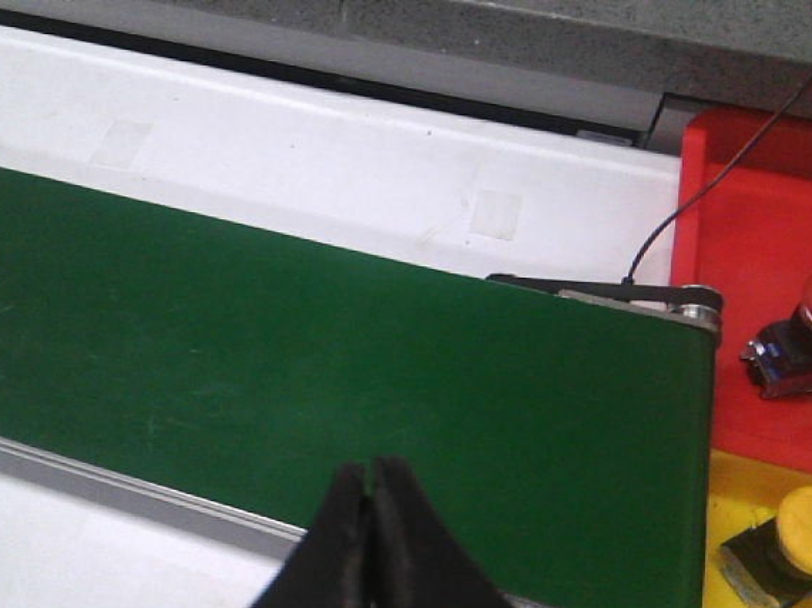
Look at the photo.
Prompt: How far to the side of the end effector does the yellow-capped button at x=781, y=550 lie? Spell it out.
Response: right: seventeen centimetres

Prompt: Tell me the sideways distance I'd have to cover to line up with the long green conveyor belt at x=272, y=358. Spell it out.
Response: left: five centimetres

Prompt: does the gripper need to shift right to line up with the red plastic tray at x=750, y=214
Reply YES or NO.
Response: YES

Prompt: In the wrist-mounted camera's picture, how far above or below the tool's aim does the yellow-capped button at x=781, y=550 appear? Spell it out.
Response: down: twelve centimetres

Prompt: How far should I advance the hand so its fingertips are level with the red plastic tray at x=750, y=214? Spell it out.
Response: thirty-five centimetres

Prompt: Along the approach axis only, how far from the fingertips to the red-capped button at x=795, y=343? Spell it out.
Response: twenty-three centimetres

Prompt: The red-capped button at x=795, y=343, relative to the gripper: left side or right side?
Response: right

